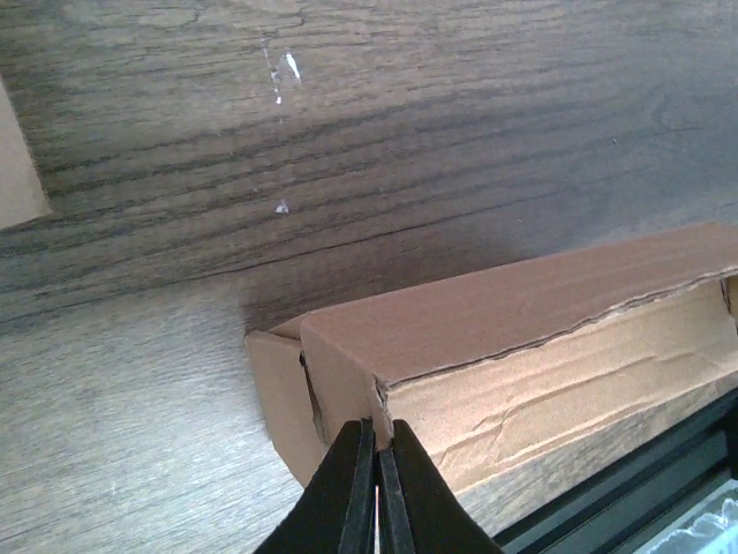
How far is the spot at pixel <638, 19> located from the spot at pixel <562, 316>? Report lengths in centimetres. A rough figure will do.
28 cm.
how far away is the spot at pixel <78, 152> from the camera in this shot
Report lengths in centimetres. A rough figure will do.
17 cm.
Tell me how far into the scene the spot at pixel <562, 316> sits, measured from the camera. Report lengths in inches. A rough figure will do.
4 in.
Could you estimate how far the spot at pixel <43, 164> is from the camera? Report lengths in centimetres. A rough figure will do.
16 cm.
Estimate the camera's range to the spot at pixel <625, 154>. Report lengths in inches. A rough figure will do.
11 in.
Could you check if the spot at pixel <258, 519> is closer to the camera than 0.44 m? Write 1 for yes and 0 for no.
1
